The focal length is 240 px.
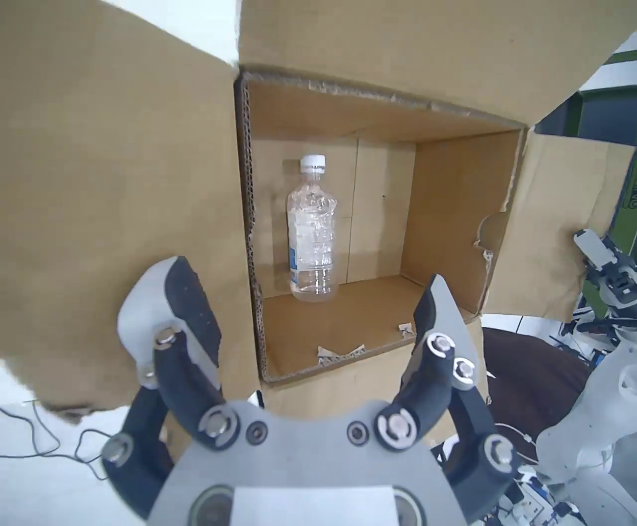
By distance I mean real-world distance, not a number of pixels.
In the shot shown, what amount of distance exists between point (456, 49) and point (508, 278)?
9.94 inches

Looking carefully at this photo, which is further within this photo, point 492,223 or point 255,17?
point 492,223

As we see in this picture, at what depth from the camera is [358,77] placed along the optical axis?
0.504ft

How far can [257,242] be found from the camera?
32.6cm

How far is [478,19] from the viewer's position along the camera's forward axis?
126mm

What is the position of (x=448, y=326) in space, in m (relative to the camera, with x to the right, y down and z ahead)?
(0.056, 0.024, 0.095)

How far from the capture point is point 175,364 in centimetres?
7.3

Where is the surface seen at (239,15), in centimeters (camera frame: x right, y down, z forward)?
(-3.5, -12.3, 10.8)

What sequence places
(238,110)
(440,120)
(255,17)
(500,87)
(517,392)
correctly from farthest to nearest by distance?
1. (517,392)
2. (440,120)
3. (500,87)
4. (238,110)
5. (255,17)

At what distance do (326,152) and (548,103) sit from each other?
237 millimetres

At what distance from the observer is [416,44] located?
0.138 m

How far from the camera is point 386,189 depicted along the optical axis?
37.6cm

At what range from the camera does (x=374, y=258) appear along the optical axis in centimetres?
41.1

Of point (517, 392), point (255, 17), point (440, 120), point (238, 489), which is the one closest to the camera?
point (238, 489)

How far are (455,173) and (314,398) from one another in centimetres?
32.7

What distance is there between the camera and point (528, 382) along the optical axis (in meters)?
0.638

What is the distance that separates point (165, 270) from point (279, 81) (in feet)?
0.433

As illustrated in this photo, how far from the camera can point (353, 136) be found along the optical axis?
0.311m

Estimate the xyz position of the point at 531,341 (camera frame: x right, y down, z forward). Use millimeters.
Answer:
(710, 243, 716)

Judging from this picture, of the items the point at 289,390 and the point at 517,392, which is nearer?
the point at 289,390

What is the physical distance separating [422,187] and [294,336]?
0.980ft

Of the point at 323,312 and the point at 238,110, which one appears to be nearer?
the point at 238,110

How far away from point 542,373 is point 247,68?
37.68 inches
